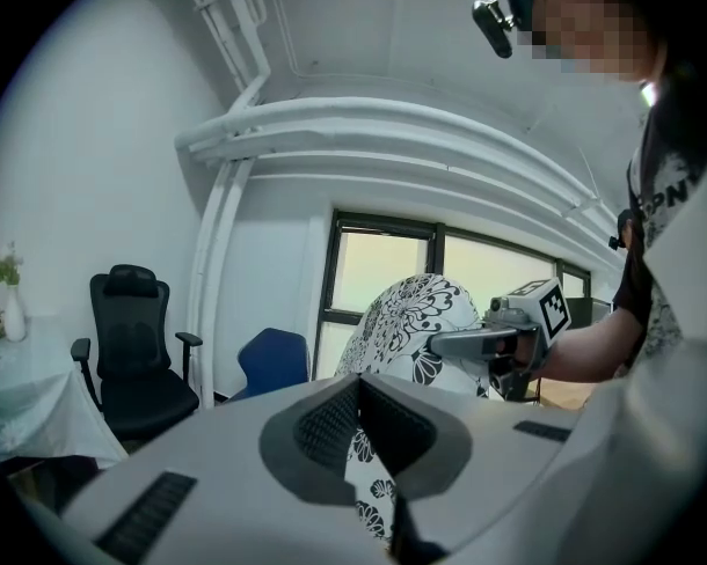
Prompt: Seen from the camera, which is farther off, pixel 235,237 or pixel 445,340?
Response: pixel 235,237

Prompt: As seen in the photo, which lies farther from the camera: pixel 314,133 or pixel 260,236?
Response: pixel 260,236

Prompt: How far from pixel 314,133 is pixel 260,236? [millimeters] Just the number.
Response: 805

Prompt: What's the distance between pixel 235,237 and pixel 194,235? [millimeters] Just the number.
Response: 412

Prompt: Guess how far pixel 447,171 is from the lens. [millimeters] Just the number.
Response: 1052

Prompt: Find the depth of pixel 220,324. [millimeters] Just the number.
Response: 1177

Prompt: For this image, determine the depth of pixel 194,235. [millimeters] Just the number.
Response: 1149

